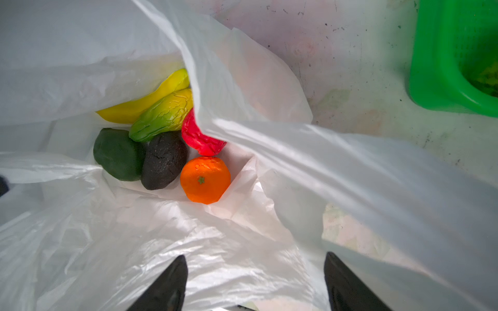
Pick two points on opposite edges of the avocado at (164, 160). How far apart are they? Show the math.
Real size ≈ 8.6 cm
Edges: (162, 188), (168, 131)
Size in pixels = √((168 - 162)² + (188 - 131)²) = 57 px
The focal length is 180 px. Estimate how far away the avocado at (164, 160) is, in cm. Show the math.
Depth = focal length × real size / size in pixels = 180 × 8.6 / 57 = 27.2 cm
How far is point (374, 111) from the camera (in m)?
0.267
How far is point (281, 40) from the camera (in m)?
0.291
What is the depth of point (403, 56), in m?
0.264
